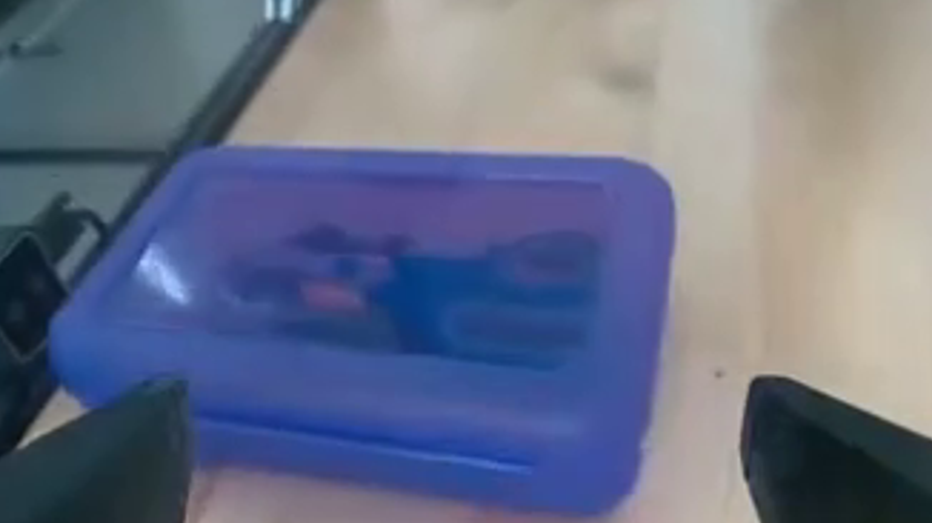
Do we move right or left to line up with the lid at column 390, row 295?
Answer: Left.
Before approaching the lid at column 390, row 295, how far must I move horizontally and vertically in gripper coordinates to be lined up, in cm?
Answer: Left: 1.3cm and down: 8.2cm.
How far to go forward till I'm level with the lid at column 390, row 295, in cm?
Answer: 25.0cm.
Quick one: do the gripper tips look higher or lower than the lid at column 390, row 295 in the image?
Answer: Lower.
